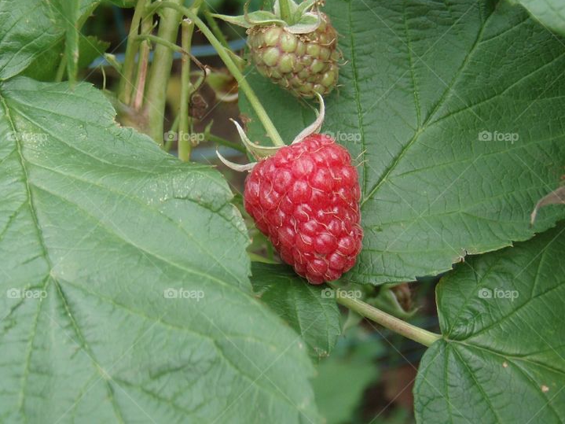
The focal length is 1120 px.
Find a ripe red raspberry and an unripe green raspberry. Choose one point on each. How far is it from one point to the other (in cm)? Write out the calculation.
Ripe red raspberry: at (308, 206), depth ≈ 17.8 cm
Unripe green raspberry: at (297, 57), depth ≈ 18.4 cm
Offset across the image ≈ 2.4 cm
Depth offset = 18.4 − 17.8 = 0.6 cm
Total distance = √(offset across the image² + depth offset²) = √(2.4² + 0.6²) = 2.5 cm
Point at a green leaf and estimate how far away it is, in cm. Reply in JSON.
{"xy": [445, 106], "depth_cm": 19.7}
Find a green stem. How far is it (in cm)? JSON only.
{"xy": [232, 71], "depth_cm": 18.5}
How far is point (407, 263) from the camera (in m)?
0.190
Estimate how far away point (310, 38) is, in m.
0.186
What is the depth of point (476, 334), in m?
0.195
